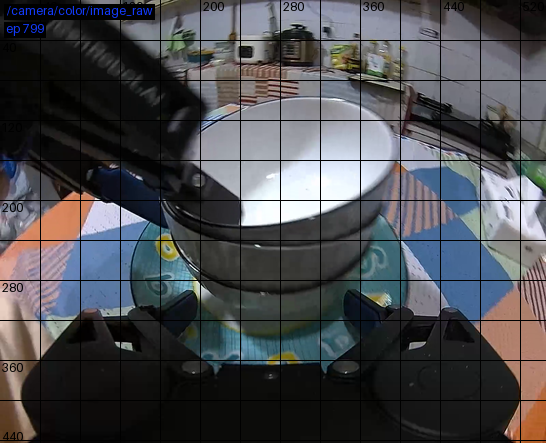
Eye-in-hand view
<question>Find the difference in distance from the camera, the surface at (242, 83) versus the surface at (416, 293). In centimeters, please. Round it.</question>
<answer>around 107 cm</answer>
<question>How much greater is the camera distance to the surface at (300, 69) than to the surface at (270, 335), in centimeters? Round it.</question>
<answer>around 101 cm</answer>
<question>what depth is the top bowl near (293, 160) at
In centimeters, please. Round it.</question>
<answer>around 15 cm</answer>
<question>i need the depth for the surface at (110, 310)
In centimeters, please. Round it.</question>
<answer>around 20 cm</answer>
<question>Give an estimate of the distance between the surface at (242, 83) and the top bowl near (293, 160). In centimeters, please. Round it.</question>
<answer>around 142 cm</answer>
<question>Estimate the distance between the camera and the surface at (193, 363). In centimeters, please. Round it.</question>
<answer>around 6 cm</answer>
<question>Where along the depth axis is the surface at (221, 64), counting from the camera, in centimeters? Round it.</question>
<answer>around 137 cm</answer>
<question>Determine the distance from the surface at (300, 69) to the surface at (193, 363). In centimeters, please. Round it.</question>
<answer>around 146 cm</answer>
